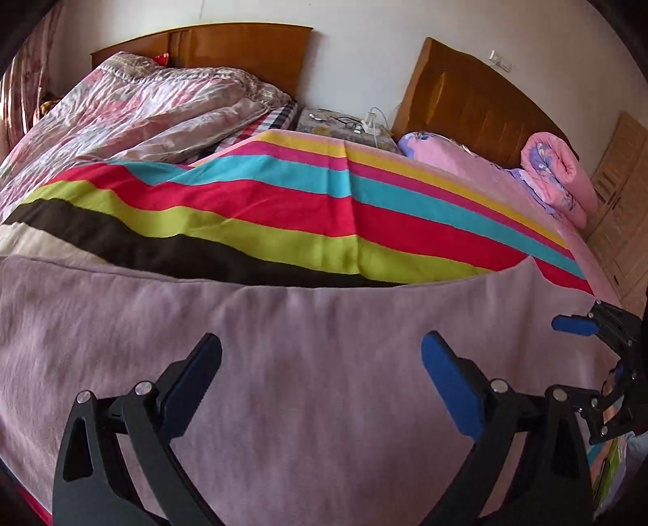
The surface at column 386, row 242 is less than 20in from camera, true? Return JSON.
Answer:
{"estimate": true}
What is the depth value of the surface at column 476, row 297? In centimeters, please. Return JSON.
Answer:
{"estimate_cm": 20}
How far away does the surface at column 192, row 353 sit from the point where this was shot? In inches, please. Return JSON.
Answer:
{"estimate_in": 4}
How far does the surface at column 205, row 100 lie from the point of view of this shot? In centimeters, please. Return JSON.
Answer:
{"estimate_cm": 72}
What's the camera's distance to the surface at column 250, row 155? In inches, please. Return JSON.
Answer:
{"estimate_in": 12}
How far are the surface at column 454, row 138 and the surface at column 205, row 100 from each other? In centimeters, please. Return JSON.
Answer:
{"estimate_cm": 131}
